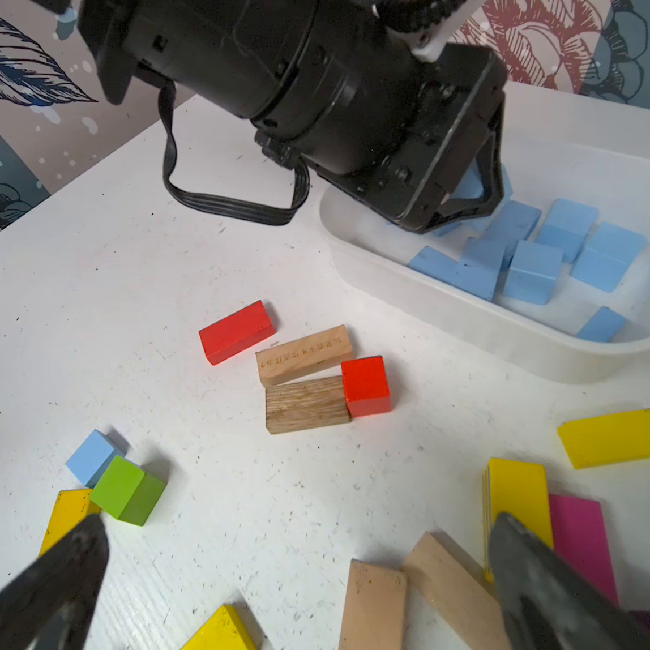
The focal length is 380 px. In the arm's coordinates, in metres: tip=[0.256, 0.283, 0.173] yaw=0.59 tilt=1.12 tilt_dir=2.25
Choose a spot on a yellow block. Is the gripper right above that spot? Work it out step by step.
Yellow block: at (616, 438)
Spot straight below the gripper: (346, 582)
Offset right in the image ~ 0.163 m
Offset up in the image ~ 0.067 m
Image right, in the arm's axes = (cos(yaw), sin(yaw)) = (cos(0.59), sin(0.59)) = (0.831, 0.556)
Image up, in the arm's axes = (-sin(yaw), cos(yaw)) = (-0.556, 0.831)
Move = offset right * image right + offset up * image up = 0.163 * (0.831, 0.556) + 0.067 * (-0.556, 0.831) = (0.098, 0.146) m
New position = tip + move = (0.256, 0.283) + (0.098, 0.146) = (0.354, 0.429) m
Length of the move = sqrt(0.098**2 + 0.146**2) = 0.176 m
Lined up (within 0.02 m)? 0.176 >= 0.02, so no
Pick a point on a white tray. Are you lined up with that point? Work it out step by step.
White tray: at (646, 197)
Spot straight below the gripper: (346, 582)
Offset right in the image ~ 0.231 m
Offset up in the image ~ 0.211 m
Image right, in the arm's axes = (cos(yaw), sin(yaw)) = (cos(0.59), sin(0.59)) = (0.831, 0.556)
Image up, in the arm's axes = (-sin(yaw), cos(yaw)) = (-0.556, 0.831)
Move = offset right * image right + offset up * image up = 0.231 * (0.831, 0.556) + 0.211 * (-0.556, 0.831) = (0.075, 0.304) m
New position = tip + move = (0.256, 0.283) + (0.075, 0.304) = (0.331, 0.587) m
Length of the move = sqrt(0.075**2 + 0.304**2) = 0.313 m
Lined up (within 0.02 m)? 0.313 >= 0.02, so no
